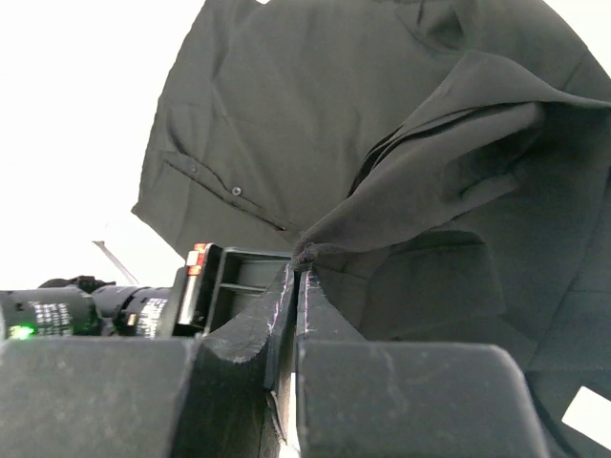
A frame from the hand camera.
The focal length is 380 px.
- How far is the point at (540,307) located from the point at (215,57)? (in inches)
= 21.0
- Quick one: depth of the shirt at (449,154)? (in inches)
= 8.1
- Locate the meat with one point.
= meat not found
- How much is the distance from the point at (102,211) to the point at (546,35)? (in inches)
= 32.9
